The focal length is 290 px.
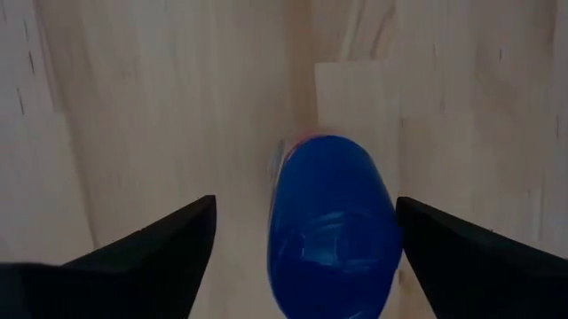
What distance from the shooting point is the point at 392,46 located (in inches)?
6.34

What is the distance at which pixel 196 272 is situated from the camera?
86 millimetres

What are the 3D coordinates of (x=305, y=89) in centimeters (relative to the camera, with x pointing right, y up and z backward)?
(1.1, 4.1, -16.2)

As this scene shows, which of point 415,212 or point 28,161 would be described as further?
point 28,161

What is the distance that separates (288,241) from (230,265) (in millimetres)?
112

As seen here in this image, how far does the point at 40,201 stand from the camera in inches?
6.44

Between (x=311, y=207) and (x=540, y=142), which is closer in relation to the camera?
(x=311, y=207)

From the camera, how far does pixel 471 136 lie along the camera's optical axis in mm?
174

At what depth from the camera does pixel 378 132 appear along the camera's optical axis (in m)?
0.169

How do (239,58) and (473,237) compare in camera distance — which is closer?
(473,237)

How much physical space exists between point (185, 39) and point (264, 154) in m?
0.076

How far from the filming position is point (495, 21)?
162 millimetres

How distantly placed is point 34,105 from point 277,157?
135 millimetres

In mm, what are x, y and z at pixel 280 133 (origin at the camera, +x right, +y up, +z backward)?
(-3, 16, -166)

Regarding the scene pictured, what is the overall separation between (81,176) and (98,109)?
0.040 meters

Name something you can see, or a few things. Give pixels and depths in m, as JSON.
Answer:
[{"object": "blue-lidded bottle", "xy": [333, 225], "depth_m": 0.080}]

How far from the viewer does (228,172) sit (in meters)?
0.168

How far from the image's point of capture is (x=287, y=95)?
0.162 m
